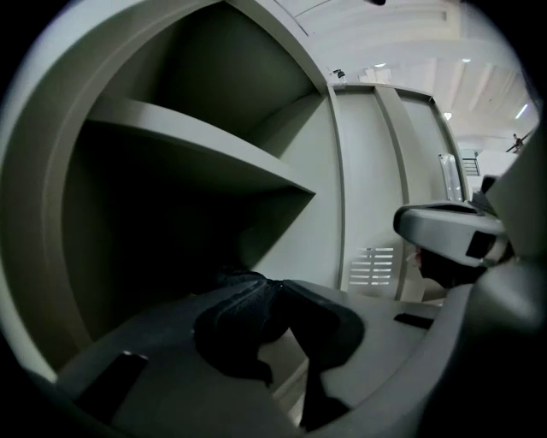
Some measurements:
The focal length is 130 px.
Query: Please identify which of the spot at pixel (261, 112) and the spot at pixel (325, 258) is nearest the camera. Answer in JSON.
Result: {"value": "spot at pixel (325, 258)"}
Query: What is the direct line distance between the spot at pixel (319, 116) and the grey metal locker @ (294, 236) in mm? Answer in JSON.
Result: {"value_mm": 255}
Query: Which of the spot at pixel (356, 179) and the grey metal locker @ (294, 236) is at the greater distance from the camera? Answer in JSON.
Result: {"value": "grey metal locker @ (294, 236)"}
